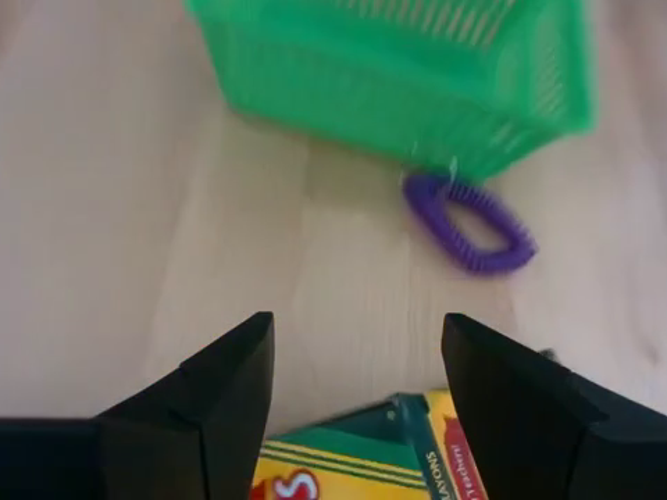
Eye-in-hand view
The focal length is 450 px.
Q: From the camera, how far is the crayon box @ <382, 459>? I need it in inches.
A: 5.7 inches
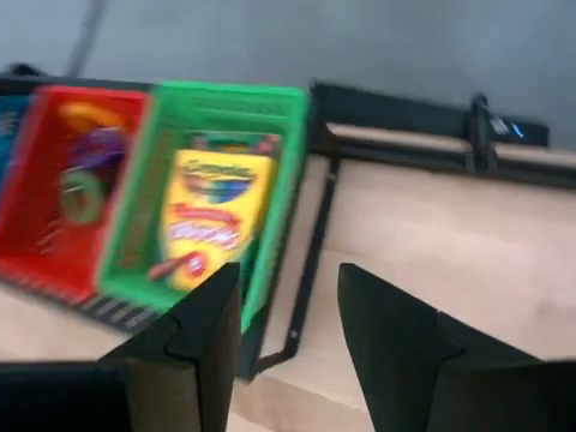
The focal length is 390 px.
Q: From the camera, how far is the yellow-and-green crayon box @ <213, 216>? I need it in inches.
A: 11.2 inches
